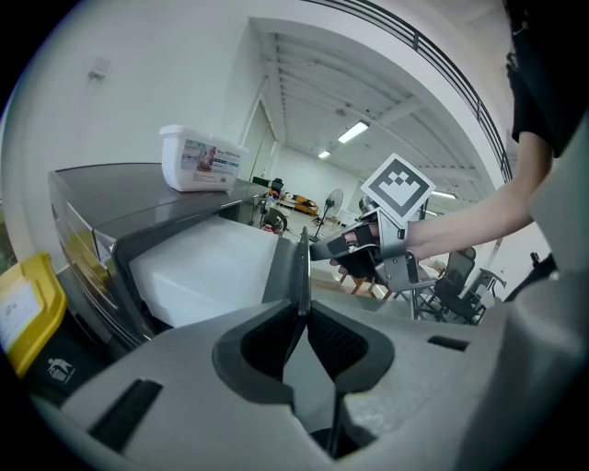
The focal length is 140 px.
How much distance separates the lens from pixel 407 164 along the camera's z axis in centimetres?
12.2

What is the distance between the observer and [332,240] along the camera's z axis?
0.179m

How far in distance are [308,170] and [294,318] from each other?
16.363 feet

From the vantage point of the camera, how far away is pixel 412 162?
258.0 centimetres

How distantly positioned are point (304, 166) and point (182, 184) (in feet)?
16.027

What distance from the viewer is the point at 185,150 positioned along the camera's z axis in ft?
0.496

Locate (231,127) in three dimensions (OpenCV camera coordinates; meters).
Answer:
(-0.779, -1.287, 1.355)

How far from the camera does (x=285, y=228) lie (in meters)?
2.208

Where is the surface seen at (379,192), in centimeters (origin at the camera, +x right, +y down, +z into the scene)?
(9.2, -4.5, 13.6)

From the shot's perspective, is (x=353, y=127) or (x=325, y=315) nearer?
(x=325, y=315)

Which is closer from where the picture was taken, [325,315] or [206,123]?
[325,315]

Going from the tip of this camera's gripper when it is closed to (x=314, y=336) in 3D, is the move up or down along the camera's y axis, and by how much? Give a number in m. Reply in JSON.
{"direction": "down", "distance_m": 0.024}

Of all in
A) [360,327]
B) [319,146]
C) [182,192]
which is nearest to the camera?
[360,327]

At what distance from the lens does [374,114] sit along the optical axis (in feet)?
5.746

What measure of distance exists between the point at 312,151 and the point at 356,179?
185.1 centimetres

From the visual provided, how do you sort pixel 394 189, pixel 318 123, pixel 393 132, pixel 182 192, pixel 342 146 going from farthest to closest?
pixel 342 146 → pixel 318 123 → pixel 393 132 → pixel 182 192 → pixel 394 189

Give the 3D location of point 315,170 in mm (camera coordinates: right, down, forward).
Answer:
(669, -2169, 4533)

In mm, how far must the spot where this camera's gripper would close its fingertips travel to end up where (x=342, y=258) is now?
123

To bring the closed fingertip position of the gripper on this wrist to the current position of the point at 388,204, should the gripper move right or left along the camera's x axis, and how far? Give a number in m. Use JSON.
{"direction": "right", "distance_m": 0.091}

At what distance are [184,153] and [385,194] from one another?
0.269 m

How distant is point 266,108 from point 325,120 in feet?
4.285

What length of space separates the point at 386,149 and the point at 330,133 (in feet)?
4.860

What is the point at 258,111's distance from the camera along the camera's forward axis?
7.023 ft

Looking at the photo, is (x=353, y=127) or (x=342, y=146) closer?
(x=353, y=127)

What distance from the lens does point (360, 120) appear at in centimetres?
174.9

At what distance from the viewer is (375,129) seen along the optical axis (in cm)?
215.5

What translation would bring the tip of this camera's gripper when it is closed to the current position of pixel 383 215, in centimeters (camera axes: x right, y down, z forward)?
(8.6, -7.2, 2.5)
